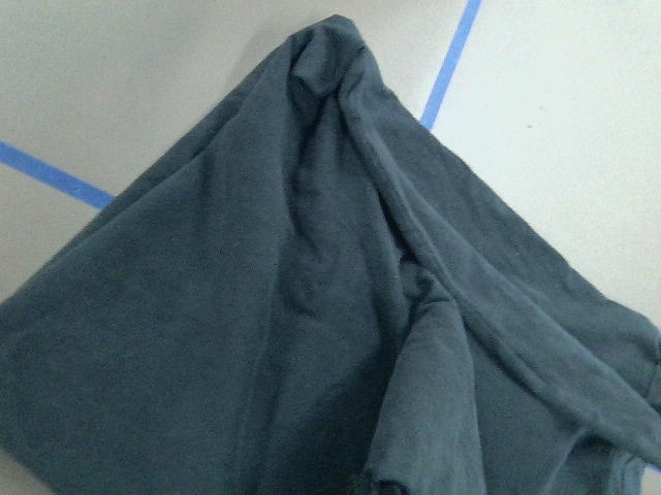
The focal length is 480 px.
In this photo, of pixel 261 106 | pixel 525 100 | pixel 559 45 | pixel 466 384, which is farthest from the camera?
pixel 559 45

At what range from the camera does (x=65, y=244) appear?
0.24m

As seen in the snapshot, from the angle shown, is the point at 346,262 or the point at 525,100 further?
the point at 525,100

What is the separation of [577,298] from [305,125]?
207mm

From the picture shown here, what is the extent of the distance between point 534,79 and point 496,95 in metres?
0.04

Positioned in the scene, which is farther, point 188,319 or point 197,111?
point 197,111

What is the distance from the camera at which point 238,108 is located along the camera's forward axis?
265 mm

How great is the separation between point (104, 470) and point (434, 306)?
0.18m

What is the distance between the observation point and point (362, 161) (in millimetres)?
272

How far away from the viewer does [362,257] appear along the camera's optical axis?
269mm

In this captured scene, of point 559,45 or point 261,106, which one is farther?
point 559,45

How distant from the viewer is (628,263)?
344 millimetres

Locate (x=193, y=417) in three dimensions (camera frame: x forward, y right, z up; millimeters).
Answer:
(234, -68, -84)

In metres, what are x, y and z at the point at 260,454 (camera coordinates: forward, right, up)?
(0.237, -0.035, -0.104)

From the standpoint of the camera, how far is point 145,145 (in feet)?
0.87

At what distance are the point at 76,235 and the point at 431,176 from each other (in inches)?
8.19

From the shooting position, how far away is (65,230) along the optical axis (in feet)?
0.81

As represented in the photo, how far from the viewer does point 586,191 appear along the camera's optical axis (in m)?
0.35

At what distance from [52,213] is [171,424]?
124mm

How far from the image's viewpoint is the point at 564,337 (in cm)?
29.7

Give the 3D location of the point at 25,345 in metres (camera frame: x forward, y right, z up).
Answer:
(0.218, -0.140, -0.046)

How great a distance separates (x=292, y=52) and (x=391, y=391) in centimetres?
19.2

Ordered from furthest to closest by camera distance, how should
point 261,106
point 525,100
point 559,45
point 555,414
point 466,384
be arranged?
point 559,45 > point 525,100 > point 555,414 > point 261,106 > point 466,384
